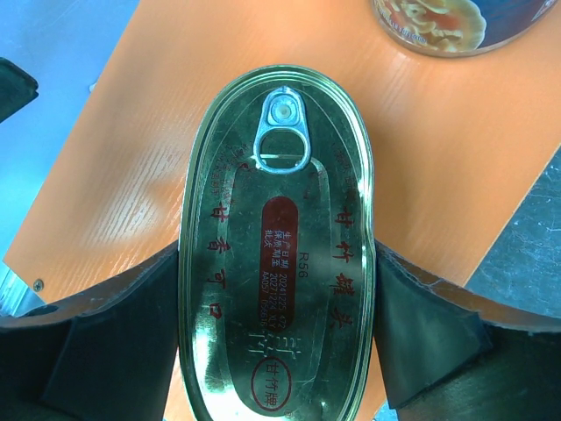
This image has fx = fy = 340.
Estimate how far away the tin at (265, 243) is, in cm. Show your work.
Physical size: about 6.9 cm
Opposite edges: (180, 243), (372, 243)
Apparent size = 372 - 180 = 192 px
Distance from the camera = focal length * physical size / apparent size = 340 * 6.9 / 192 = 12.2 cm
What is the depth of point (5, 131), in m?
0.563
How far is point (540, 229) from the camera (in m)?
0.437
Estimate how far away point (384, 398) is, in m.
0.157
